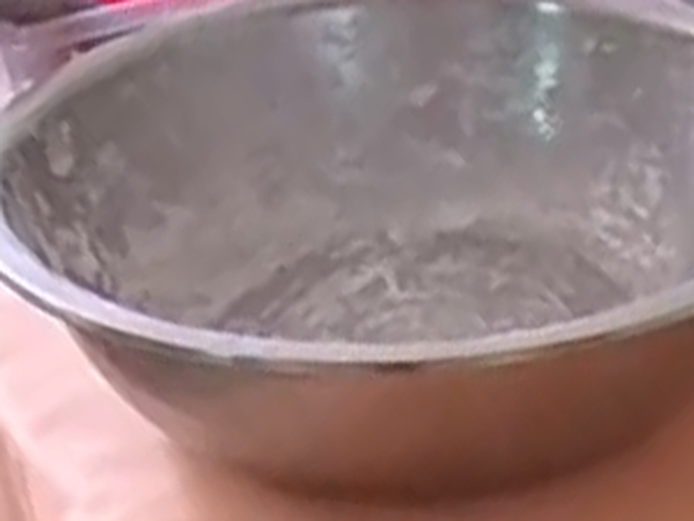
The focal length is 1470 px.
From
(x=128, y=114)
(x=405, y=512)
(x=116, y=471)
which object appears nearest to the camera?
(x=405, y=512)

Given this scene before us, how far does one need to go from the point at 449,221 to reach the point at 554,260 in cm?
6.2

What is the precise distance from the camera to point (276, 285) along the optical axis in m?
0.697

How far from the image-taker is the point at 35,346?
0.671 m

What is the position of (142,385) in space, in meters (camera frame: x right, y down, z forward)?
(-0.075, 0.046, 0.543)

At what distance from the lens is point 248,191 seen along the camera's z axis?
72.4 centimetres

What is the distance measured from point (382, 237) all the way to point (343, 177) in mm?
40

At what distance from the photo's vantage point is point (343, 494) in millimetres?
530

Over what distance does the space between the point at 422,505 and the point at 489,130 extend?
26.7 cm

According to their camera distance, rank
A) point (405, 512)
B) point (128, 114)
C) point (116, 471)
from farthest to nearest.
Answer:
point (128, 114) > point (116, 471) > point (405, 512)

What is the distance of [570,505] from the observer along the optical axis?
0.534m

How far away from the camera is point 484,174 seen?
2.428 feet

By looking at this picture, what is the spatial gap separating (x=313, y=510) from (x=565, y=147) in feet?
0.878

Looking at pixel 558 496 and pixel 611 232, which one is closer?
pixel 558 496

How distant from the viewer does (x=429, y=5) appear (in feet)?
2.467

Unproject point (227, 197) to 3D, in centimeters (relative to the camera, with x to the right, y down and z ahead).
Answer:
(-5.7, -3.0, 71.6)

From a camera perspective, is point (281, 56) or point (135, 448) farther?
point (281, 56)

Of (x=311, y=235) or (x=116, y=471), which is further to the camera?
(x=311, y=235)

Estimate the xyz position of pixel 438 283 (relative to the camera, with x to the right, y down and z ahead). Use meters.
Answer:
(0.043, 0.011, 0.693)

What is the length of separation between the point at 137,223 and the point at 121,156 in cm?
3.5

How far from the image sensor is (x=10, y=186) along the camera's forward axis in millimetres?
596

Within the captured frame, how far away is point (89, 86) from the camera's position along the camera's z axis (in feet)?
2.224

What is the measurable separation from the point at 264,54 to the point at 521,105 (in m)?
0.127
